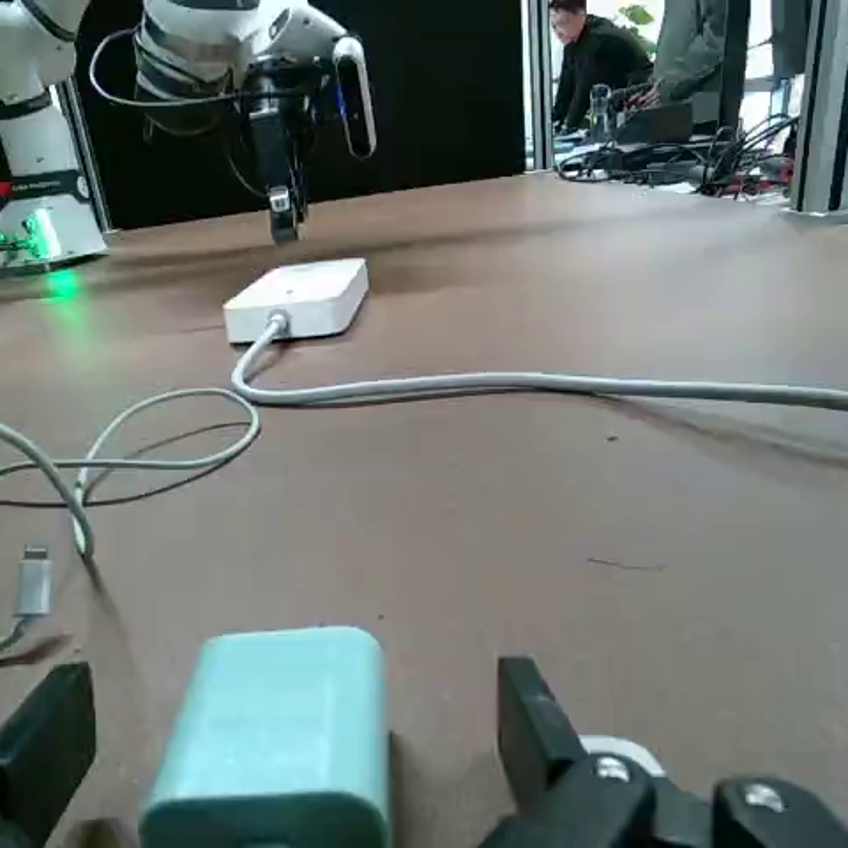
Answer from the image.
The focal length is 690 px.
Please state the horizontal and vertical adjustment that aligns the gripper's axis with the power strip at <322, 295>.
Left by 4 mm / up by 108 mm
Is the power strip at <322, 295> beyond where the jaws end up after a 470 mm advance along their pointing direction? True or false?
False
